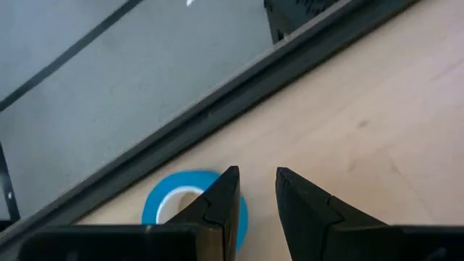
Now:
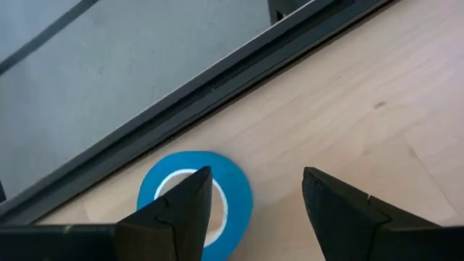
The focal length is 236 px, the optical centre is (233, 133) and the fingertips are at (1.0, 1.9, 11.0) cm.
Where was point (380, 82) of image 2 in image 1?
[363, 103]
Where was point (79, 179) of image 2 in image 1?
[90, 197]
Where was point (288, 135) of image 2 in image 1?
[281, 152]
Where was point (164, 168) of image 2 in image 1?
[167, 186]
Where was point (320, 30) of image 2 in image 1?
[312, 56]
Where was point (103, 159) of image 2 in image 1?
[111, 178]
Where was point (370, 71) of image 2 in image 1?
[354, 93]
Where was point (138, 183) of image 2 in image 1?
[143, 200]
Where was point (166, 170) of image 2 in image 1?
[168, 187]
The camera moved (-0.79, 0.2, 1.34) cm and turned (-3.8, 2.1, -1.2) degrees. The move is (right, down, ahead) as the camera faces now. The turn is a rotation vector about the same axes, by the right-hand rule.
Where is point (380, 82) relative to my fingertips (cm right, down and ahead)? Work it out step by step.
Same point in image 1: (363, 103)
Lens distortion: small
Without the rotation = (363, 103) rotated by (3.8, -2.1, 1.2) degrees = (354, 90)
Disparity in x = 354 - 380 = -26 px
Pixels from centre = 354 - 233 = 121 px
Depth = (focal length * move right - pixels from centre * move ahead) / disparity = (236 * (-0.79) - 121 * 1.34) / (-26) = (-186.44 - 162.14) / (-26) = -348.58 / (-26) = 13.4 cm
Right of the camera: about 8.5 cm
Down from the camera: about -2.9 cm
From the fingertips = (right, down, depth) - fingertips = (8.5, -2.9, 13.4) - (1.0, 1.9, 11.0) = (7.5, -4.8, 2.4) cm
Would closing now pinch that exact spot? no
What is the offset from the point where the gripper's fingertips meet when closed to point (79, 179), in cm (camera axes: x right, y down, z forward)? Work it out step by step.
Same point in image 1: (90, 197)
Lens distortion: small
Without the rotation = (90, 197) rotated by (3.8, -2.1, 1.2) degrees = (79, 179)
Disparity in x = 79 - 79 = 0 px, too small to triangulate
Depth by eye: about 14.4 cm
Right of the camera: about -9.6 cm
Down from the camera: about 2.9 cm
From the fingertips = (right, down, depth) - fingertips = (-9.6, 2.9, 14.4) - (1.0, 1.9, 11.0) = (-10.6, 1.0, 3.4) cm
Would closing now pinch that exact spot? no
